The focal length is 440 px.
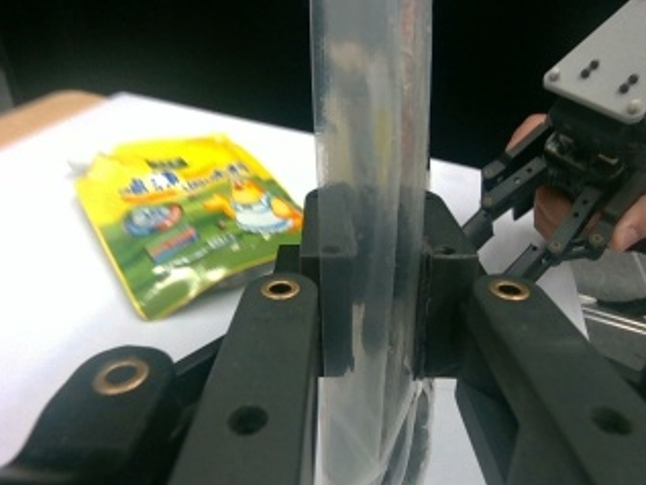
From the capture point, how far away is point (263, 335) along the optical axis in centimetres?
6.7

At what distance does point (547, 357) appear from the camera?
0.060 meters

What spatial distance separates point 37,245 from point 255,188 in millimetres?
155

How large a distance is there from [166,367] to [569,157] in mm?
279

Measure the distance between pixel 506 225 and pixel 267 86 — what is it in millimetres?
419

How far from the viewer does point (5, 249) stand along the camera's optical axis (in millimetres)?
300

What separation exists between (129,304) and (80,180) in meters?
0.130

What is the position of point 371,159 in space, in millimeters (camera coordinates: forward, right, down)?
(76, 9, -14)

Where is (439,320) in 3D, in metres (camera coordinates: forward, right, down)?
(0.085, 0.023, 0.015)

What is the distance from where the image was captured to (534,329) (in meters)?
0.066

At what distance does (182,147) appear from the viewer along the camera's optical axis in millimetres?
409

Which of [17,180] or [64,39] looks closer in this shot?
[17,180]

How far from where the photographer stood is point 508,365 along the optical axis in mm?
62

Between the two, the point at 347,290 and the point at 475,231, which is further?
the point at 475,231

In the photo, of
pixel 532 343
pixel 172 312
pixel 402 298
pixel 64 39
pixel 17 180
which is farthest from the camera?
pixel 64 39

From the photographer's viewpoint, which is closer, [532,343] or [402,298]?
[532,343]

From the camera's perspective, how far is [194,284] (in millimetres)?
269

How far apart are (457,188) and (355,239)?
377 mm

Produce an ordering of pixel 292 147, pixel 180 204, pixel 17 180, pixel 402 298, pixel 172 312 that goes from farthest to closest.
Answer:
pixel 292 147, pixel 17 180, pixel 180 204, pixel 172 312, pixel 402 298

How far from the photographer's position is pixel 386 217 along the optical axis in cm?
7.8

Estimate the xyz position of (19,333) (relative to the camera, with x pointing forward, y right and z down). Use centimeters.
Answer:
(24.9, -16.8, 5.0)

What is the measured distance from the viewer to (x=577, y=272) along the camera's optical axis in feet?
4.846

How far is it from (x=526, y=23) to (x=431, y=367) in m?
0.577
